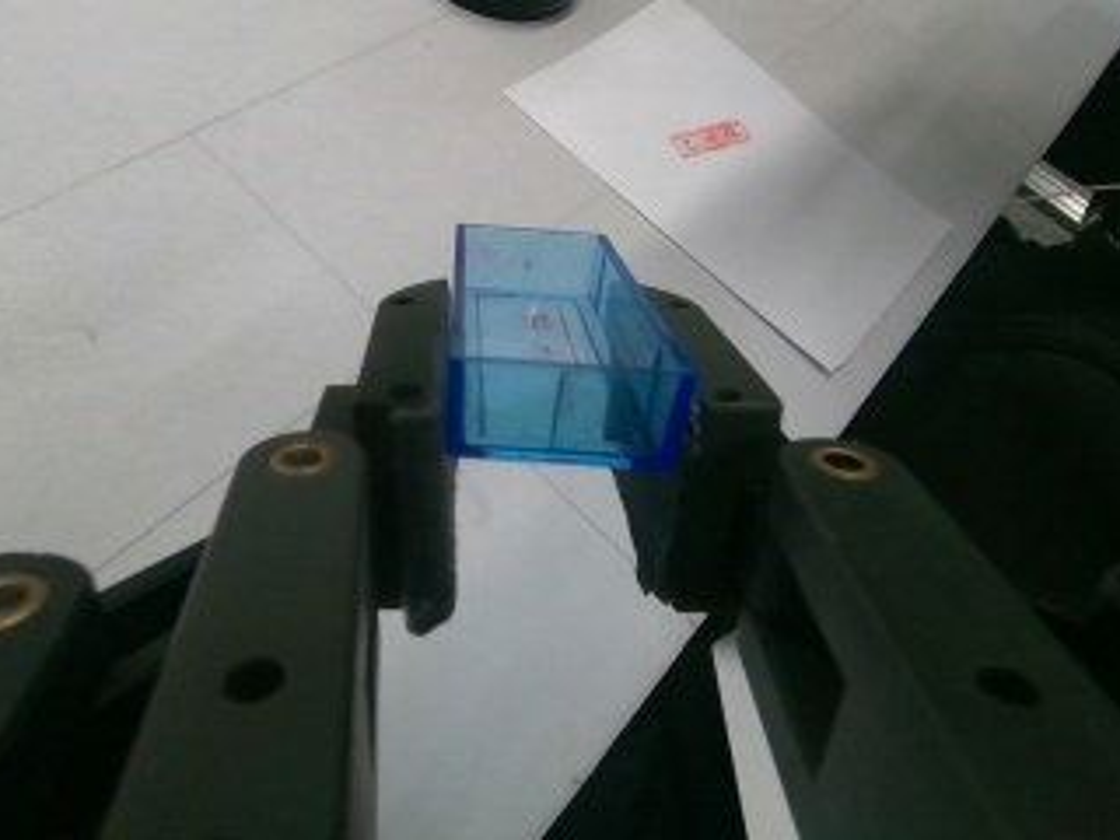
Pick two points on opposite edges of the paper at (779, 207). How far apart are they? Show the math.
Actual size ≈ 14.6 cm
Edge pixels: (588, 47), (891, 301)
Size in the image = √((891 − 588)² + (301 − 47)²) = 395 px
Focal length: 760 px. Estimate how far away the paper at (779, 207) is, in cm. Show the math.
Depth = focal length × actual size / size in the image = 760 × 14.6 / 395 = 28.1 cm
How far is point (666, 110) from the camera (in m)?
0.28
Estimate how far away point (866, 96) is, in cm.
32.2
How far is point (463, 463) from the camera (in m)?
0.20
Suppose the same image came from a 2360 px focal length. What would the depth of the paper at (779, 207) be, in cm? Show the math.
Depth = focal length × actual size / size in the image = 2360 × 14.6 / 395 = 87.2 cm
